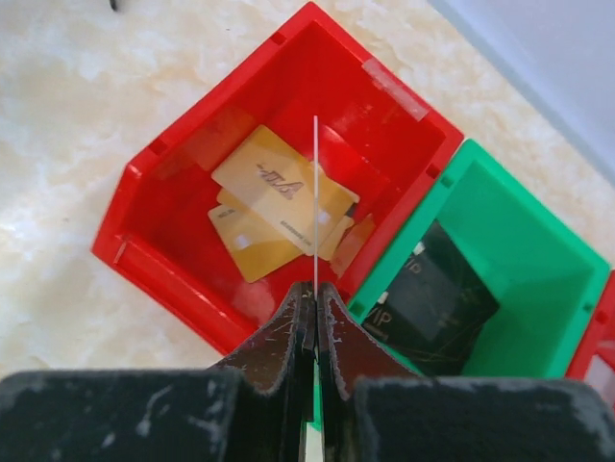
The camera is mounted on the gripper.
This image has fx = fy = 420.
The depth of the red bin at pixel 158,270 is 8.7 inches.
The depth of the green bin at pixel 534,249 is 10.2 inches.
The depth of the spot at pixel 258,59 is 8.7 inches.
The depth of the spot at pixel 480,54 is 14.3 inches.
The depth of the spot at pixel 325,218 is 11.3 inches.
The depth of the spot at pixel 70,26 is 11.1 inches.
